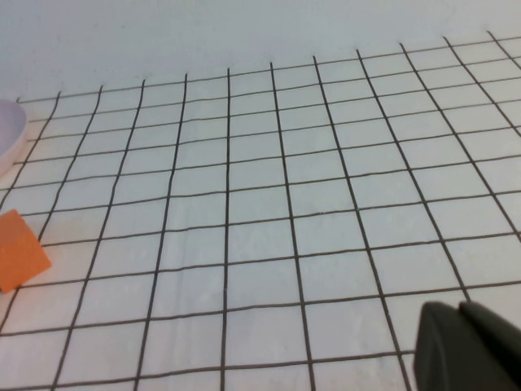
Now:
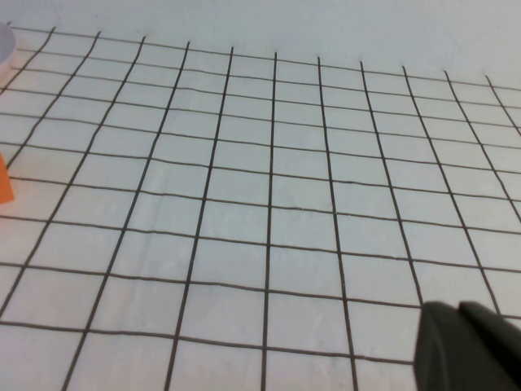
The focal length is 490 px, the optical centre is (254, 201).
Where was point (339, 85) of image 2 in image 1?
[339, 78]
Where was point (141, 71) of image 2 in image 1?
[146, 114]
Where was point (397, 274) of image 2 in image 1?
[431, 259]
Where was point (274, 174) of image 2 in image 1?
[290, 184]
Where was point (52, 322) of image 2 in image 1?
[105, 377]
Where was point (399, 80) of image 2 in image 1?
[399, 58]
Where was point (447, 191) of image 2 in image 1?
[468, 161]
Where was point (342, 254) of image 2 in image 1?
[371, 250]
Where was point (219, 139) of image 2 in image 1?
[231, 162]
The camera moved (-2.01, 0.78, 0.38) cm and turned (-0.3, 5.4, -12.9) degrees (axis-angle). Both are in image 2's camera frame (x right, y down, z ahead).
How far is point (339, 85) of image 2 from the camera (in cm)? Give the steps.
Same point in image 1: (339, 78)
Lens distortion: small
Corrected for the turn = (339, 78) rotated by (0.3, -5.4, 12.9) degrees = (318, 94)
Parallax in x = 318 − 339 = -21 px
Pixels from centre = 318 − 254 = 64 px
Depth = (focal length × move right − pixels from centre × move ahead) / parallax = (490 × (-2.01) − 64 × 0.38) / (-21) = (-984.9 − 24.32) / (-21) = -1009.22 / (-21) = 48.1 cm
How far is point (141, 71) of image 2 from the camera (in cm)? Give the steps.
Same point in image 1: (146, 114)
Lens distortion: small
Corrected for the turn = (146, 114) rotated by (0.3, -5.4, 12.9) degrees = (120, 82)
Parallax in x = 120 − 141 = -21 px
Pixels from centre = 120 − 254 = -134 px
Depth = (focal length × move right − pixels from centre × move ahead) / parallax = (490 × (-2.01) − (-134) × 0.38) / (-21) = (-984.9 − (-50.92)) / (-21) = -933.98 / (-21) = 44.5 cm
